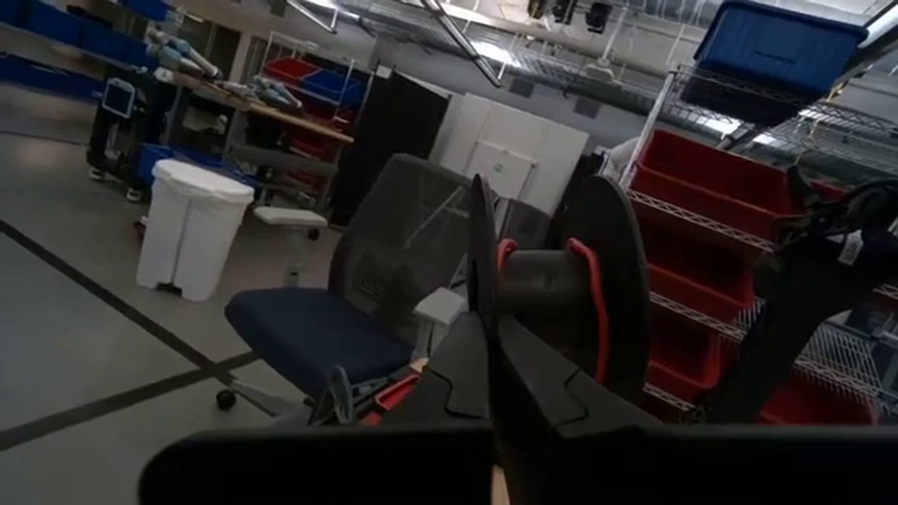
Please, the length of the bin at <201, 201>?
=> I'd say 0.58 metres.
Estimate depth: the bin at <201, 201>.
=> Estimated at 2.09 metres.
